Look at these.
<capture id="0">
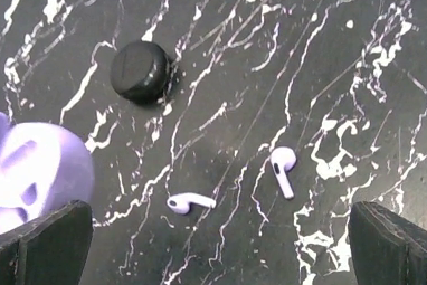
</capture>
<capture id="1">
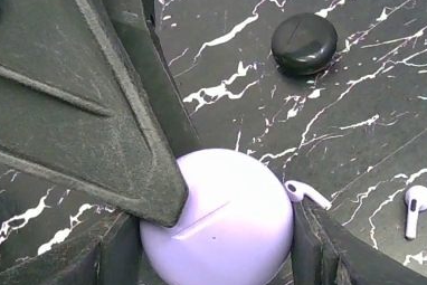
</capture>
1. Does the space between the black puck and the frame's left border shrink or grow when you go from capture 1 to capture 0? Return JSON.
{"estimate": "shrink"}
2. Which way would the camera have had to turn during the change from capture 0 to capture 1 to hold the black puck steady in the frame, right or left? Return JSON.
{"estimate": "right"}
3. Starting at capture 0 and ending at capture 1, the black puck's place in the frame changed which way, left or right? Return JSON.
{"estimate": "right"}
